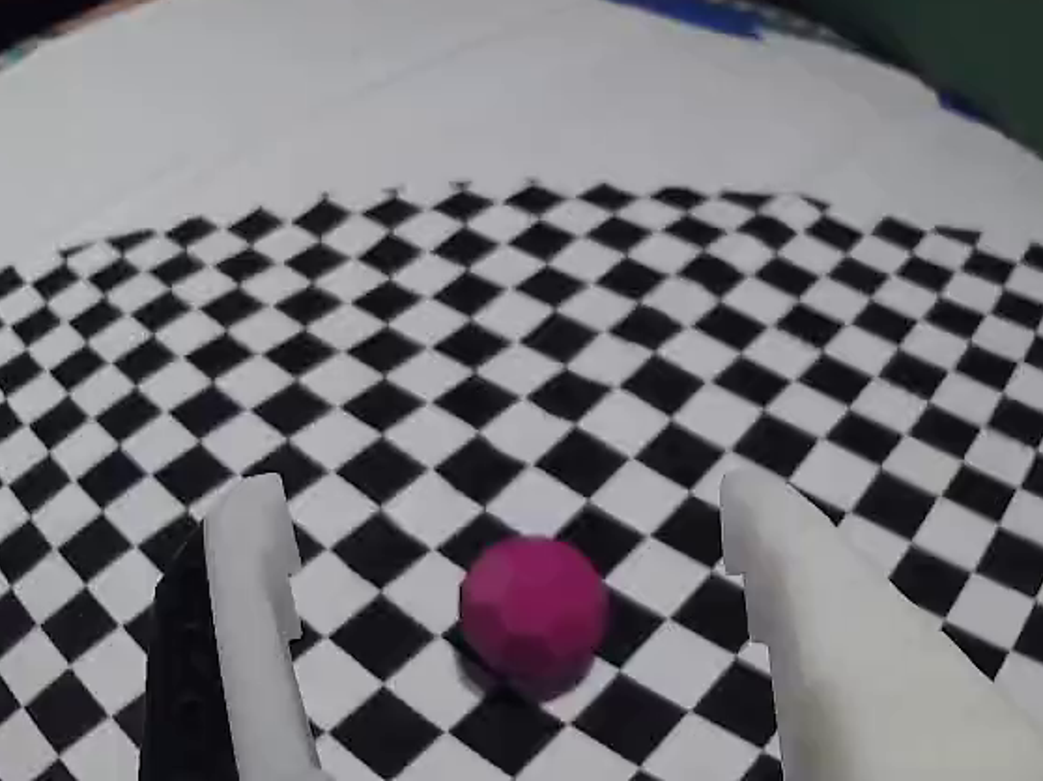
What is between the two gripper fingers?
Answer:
It is a pink, faceted ball.
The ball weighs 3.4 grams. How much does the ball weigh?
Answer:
3.4 grams
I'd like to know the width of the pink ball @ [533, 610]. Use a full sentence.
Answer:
The width across the pink ball @ [533, 610] works out to 1.4 in.
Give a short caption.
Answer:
Gripper over a ball on a checkered surface
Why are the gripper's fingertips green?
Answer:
They aren't green; they're whitish.
